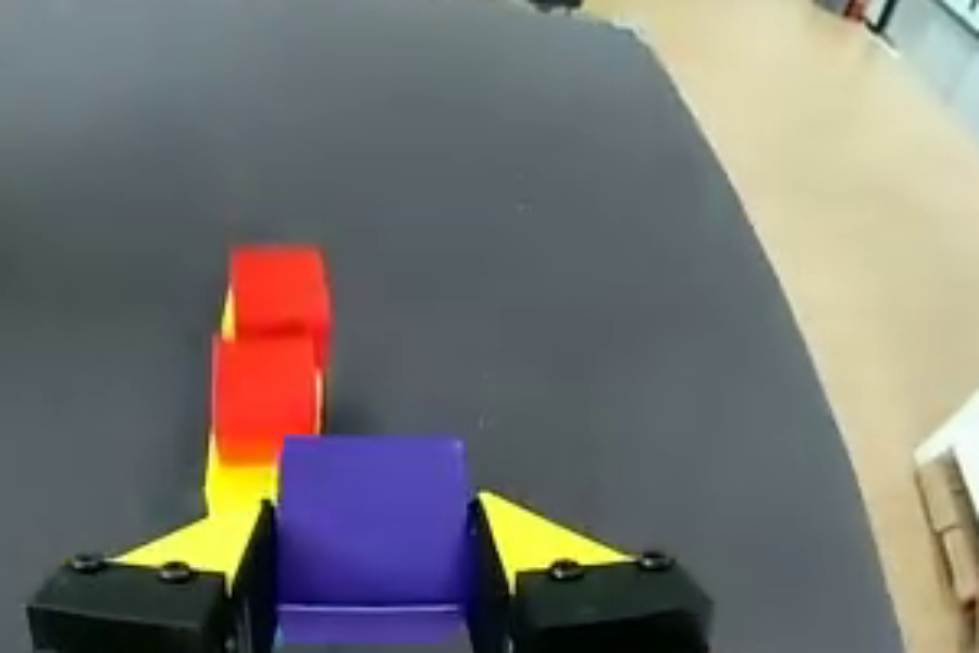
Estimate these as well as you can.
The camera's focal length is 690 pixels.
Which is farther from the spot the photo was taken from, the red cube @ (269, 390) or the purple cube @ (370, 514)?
the red cube

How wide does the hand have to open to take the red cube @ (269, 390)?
30 millimeters

